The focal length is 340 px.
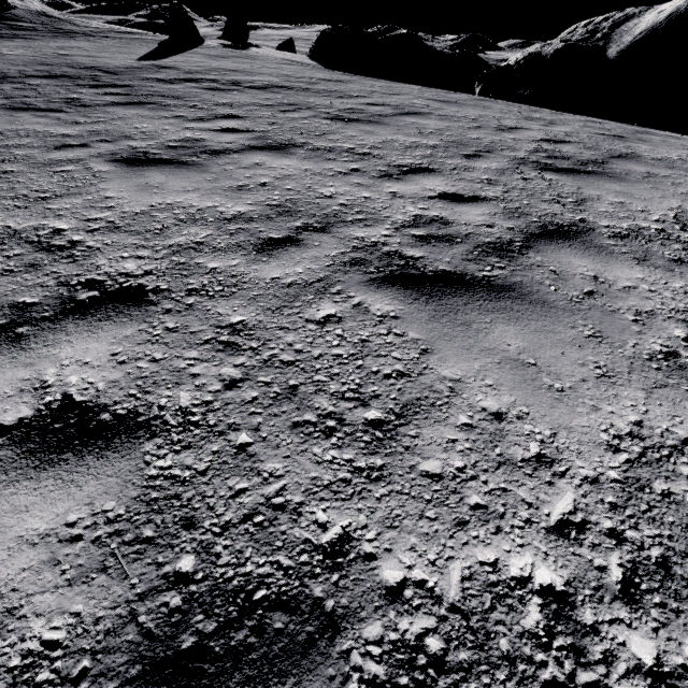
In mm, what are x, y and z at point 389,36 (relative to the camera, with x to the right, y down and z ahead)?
(2351, -15850, 17703)

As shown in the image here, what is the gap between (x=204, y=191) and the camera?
3771mm

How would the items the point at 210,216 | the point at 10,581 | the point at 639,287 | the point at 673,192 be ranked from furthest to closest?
1. the point at 673,192
2. the point at 210,216
3. the point at 639,287
4. the point at 10,581

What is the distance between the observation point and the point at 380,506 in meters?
1.39

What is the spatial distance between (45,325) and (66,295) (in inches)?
12.6

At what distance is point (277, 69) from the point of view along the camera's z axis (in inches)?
476

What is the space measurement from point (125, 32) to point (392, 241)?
2443 cm

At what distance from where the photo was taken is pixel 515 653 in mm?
1079

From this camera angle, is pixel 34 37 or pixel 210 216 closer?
pixel 210 216

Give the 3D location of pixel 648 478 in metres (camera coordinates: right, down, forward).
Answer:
(1.36, 0.60, 1.53)

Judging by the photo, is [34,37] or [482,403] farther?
[34,37]

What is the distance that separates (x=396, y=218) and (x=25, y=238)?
128 inches

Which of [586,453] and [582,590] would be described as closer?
[582,590]

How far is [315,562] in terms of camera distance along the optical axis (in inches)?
48.6

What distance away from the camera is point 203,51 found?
569 inches

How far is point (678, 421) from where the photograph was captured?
1770 millimetres

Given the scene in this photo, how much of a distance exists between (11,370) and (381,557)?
2084 millimetres

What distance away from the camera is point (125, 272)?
8.38ft

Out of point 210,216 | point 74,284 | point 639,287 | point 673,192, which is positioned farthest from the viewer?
point 673,192

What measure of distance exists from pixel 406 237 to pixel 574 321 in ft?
5.07

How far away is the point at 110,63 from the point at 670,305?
596 inches

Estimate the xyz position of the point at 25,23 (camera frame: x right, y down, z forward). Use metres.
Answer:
(-16.66, -16.78, 17.98)

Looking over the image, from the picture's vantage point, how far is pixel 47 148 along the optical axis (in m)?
4.64
